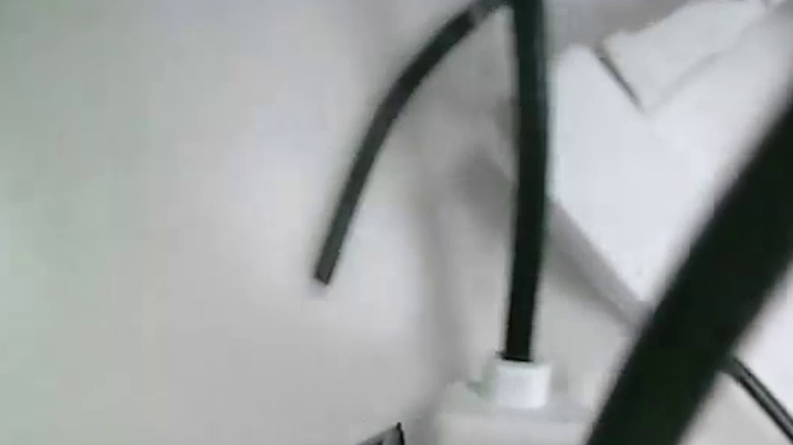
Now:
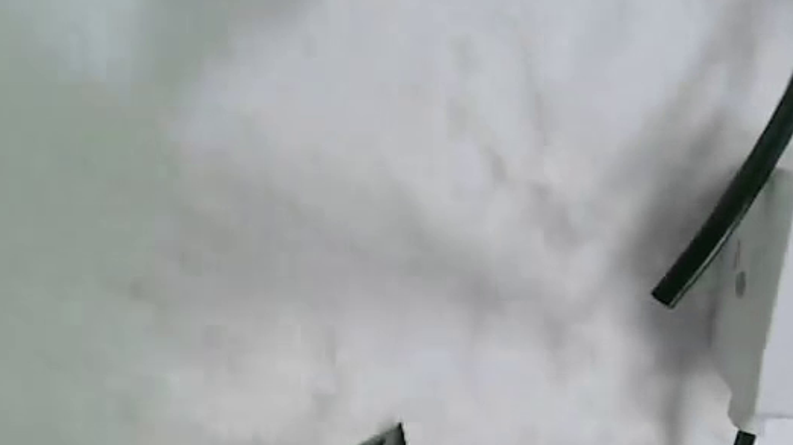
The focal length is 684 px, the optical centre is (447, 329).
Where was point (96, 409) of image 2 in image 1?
out of view
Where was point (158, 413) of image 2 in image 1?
out of view
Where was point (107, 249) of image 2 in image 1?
out of view
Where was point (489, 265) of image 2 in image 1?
out of view
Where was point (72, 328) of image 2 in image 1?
out of view
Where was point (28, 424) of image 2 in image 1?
out of view
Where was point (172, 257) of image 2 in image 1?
out of view
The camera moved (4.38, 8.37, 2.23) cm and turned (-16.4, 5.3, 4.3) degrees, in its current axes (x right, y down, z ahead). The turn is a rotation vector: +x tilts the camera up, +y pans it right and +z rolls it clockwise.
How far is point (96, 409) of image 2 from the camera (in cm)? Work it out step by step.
Match in image 1: out of view, so can't triangulate
Depth ~ 17.6 cm
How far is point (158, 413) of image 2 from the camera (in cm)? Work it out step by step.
Match in image 1: out of view, so can't triangulate
Depth ~ 17.6 cm
